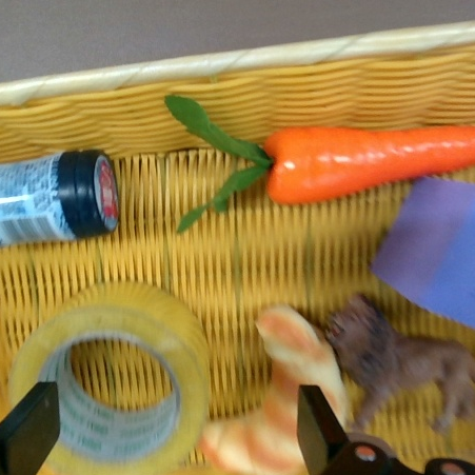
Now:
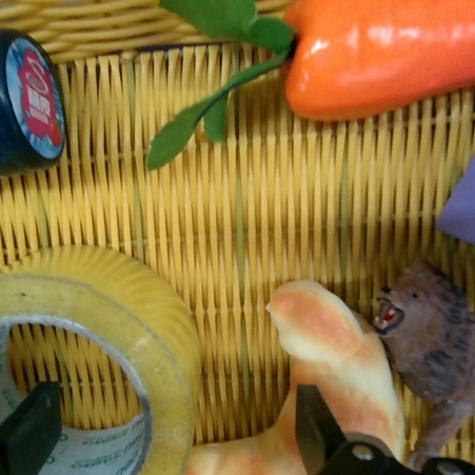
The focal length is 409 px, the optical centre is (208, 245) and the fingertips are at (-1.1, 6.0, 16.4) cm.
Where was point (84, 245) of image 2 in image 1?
[128, 280]
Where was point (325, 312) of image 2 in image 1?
[294, 329]
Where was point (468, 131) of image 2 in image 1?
[390, 206]
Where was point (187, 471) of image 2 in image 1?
[201, 437]
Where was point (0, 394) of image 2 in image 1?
[67, 385]
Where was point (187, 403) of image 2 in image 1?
[204, 390]
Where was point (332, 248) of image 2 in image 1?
[300, 282]
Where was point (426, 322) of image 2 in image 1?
[359, 336]
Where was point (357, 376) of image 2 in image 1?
[316, 372]
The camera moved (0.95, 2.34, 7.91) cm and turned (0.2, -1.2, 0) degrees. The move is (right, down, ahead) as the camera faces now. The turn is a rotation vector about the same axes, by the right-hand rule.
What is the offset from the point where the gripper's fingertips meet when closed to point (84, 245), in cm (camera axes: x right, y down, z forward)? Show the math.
Same point in image 1: (128, 280)
Lens distortion: small
Without the rotation = (128, 280) rotated by (-0.2, 1.2, 0) degrees = (137, 281)
Parallax in x = 137 - 84 = 53 px
Pixels from centre = 137 - 208 = -71 px
Depth = (focal length * move right - pixels from centre * move ahead) / parallax = (409 * 0.95 - (-71) * 7.91) / 53 = (388.55 - (-561.61)) / 53 = 950.16 / 53 = 17.9 cm
Right of the camera = (x - centre x) * depth / focal length = (84 - 208) * 17.9 / 409 = -5.4 cm
Down from the camera = (y - centre y) * depth / focal length = (245 - 245) * 17.9 / 409 = 0.0 cm
From the fingertips = (right, down, depth) - fingertips = (-5.4, 0.0, 17.9) - (-1.1, 6.0, 16.4) = (-4.3, -6.0, 1.5) cm
Between the fingers? no
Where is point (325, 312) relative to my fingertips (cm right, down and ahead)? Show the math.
Same point in image 1: (294, 329)
Lens distortion: small
Without the rotation = (294, 329) rotated by (-0.2, 1.2, 0) degrees = (303, 331)
Parallax in x = 303 - 325 = -22 px
Pixels from centre = 303 - 208 = 95 px
Depth = (focal length * move right - pixels from centre * move ahead) / parallax = (409 * 0.95 - 95 * 7.91) / (-22) = (388.55 - 751.45) / (-22) = -362.9 / (-22) = 16.5 cm
Right of the camera = (x - centre x) * depth / focal length = (325 - 208) * 16.5 / 409 = 4.7 cm
Down from the camera = (y - centre y) * depth / focal length = (312 - 245) * 16.5 / 409 = 2.7 cm
From the fingertips = (right, down, depth) - fingertips = (4.7, 2.7, 16.5) - (-1.1, 6.0, 16.4) = (5.8, -3.3, 0.1) cm
Between the fingers? no
